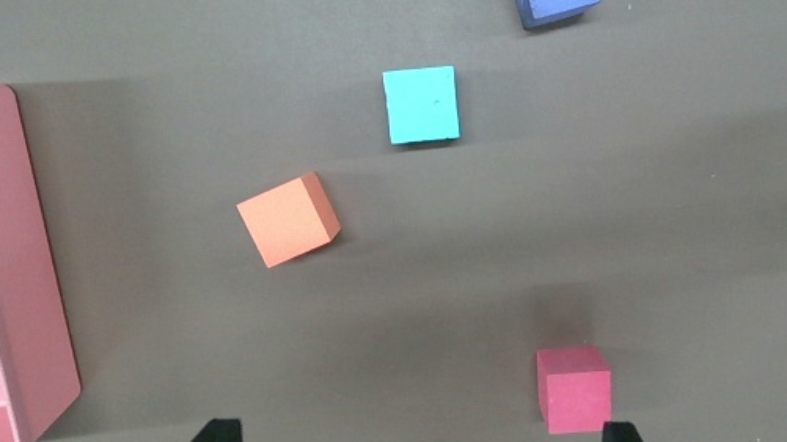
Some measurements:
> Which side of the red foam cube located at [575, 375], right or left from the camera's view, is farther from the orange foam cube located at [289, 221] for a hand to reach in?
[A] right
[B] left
A
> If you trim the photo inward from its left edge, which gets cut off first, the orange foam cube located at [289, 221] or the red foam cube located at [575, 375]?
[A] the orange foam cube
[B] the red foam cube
A
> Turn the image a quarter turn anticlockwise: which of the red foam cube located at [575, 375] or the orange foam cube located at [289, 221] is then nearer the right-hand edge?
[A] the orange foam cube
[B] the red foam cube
B
